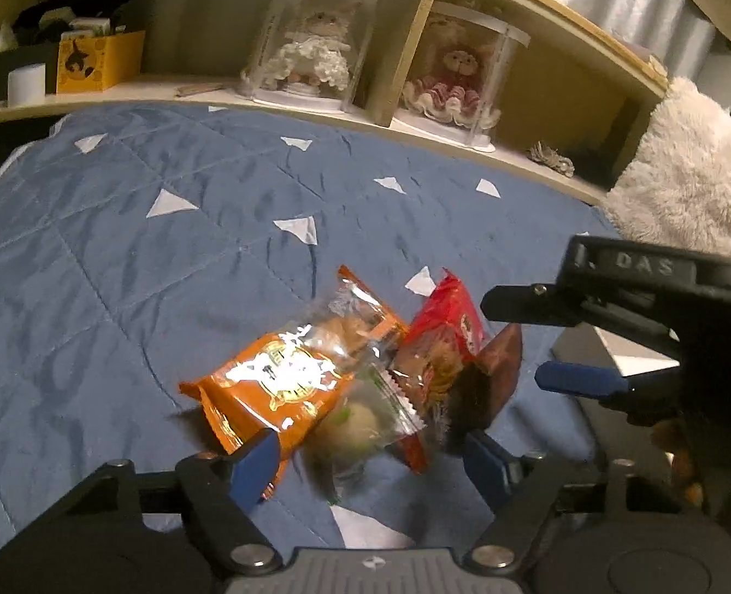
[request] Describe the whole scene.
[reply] Several wrapped snack packets, including orange, red and clear ones, lie in a small pile on a blue quilted cover with white triangles. Behind them is a wooden shelf holding two dolls in clear cylindrical cases and a yellow box, with something fluffy and cream-coloured on the right. Black gripper parts with blue pads are visible along the bottom and right edges.
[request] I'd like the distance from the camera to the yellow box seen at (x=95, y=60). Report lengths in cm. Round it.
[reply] around 42 cm
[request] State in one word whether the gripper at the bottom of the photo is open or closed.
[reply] Open
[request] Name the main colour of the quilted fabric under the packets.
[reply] Blue
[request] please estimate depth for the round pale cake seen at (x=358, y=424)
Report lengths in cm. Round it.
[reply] around 16 cm
